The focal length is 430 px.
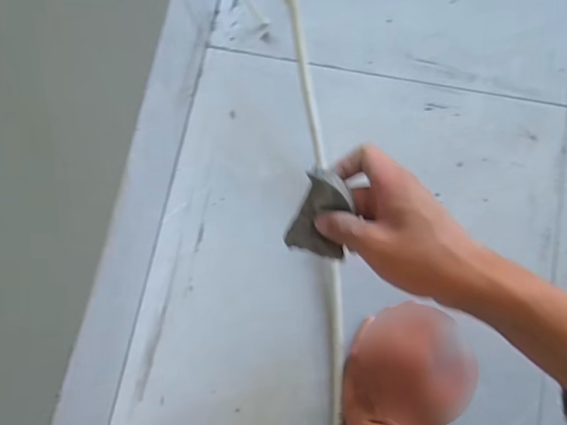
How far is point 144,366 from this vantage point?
433 mm

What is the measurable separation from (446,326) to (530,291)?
14.0 centimetres

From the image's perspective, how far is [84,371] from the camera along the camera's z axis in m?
0.435

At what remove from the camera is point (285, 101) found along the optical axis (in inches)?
18.97

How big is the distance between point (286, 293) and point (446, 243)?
0.211 m

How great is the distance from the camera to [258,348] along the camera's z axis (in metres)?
0.431

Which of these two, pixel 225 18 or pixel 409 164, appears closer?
pixel 409 164

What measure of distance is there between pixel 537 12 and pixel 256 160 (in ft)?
1.171

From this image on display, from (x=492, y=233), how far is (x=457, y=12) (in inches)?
10.07

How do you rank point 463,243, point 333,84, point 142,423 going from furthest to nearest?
point 333,84, point 142,423, point 463,243

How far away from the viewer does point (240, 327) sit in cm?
43.7

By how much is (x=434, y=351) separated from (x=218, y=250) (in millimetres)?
231

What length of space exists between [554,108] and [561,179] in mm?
78

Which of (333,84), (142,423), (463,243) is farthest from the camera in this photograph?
(333,84)

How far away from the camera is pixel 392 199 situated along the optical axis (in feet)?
0.926

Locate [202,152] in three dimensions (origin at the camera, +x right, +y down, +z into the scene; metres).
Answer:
(-0.085, -0.064, 0.472)

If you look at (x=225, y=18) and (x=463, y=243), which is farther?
(x=225, y=18)

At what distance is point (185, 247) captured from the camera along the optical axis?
45.4cm

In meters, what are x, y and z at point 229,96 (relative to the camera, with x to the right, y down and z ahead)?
(-0.059, -0.127, 0.486)

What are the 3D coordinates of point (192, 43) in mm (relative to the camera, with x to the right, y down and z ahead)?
(-94, -176, 464)

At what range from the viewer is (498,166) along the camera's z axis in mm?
442

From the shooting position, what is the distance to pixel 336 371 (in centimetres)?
40.9
